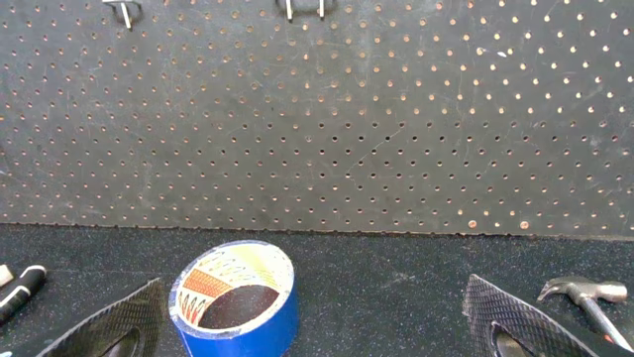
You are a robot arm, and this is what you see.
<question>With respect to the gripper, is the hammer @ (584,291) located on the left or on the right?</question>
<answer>With respect to the fingers, the hammer @ (584,291) is located on the right.</answer>
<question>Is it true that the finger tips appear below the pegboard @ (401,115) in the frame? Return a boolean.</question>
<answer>True.</answer>
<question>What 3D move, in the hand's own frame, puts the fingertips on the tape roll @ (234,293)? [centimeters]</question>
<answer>In the tool frame, the offset from the fingertips to the tape roll @ (234,293) is 7.7 centimeters to the left, 15.5 centimeters down and 13.7 centimeters forward.</answer>
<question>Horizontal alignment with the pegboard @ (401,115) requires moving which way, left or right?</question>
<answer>For alignment with the pegboard @ (401,115), the direction of travel is right.</answer>
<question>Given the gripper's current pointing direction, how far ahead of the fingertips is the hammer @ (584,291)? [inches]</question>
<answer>Depth-wise, along the approach, the hammer @ (584,291) lies in front of the fingers by 4.7 inches.</answer>
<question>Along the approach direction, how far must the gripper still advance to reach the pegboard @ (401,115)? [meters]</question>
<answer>The remaining forward travel before the fingers are even with the pegboard @ (401,115) is 0.228 meters.</answer>
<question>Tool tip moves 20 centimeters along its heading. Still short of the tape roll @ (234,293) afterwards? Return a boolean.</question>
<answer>False</answer>
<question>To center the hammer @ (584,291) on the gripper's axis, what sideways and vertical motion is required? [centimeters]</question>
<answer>To line the gripper up with the hammer @ (584,291) in its own frame, it should move 21.7 centimeters to the right and 12.9 centimeters down.</answer>
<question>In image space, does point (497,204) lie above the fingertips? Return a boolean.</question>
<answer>True.</answer>
